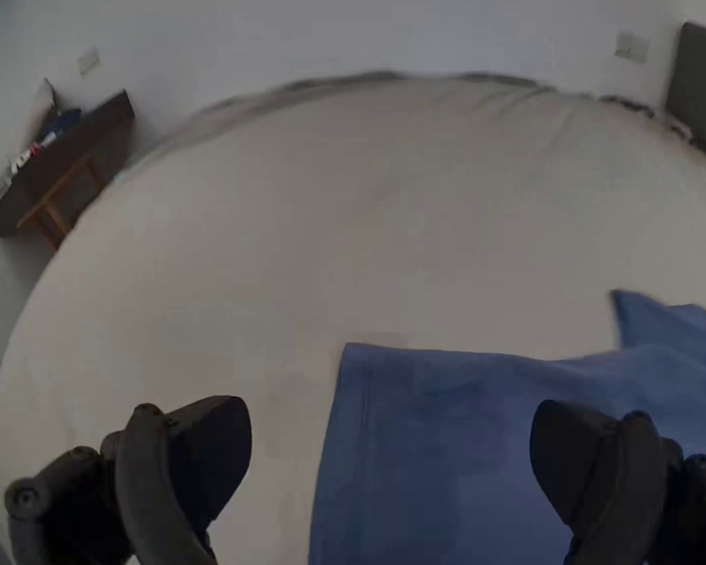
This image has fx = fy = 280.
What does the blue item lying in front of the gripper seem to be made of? It seems to be made of soft fabric.
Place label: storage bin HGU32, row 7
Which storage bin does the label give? The label gives storage bin HGU32.
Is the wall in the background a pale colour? Yes, the wall is pale.
How far back from the lens is the blue shirt located at (510, 454)? I need it in cm. Round it. about 13 centimeters
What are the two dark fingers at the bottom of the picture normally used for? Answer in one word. Gripping
Is the spot at pixel (267, 345) nearer than 30 centimeters to the camera or not? Write 1 for yes and 0 for no. 1
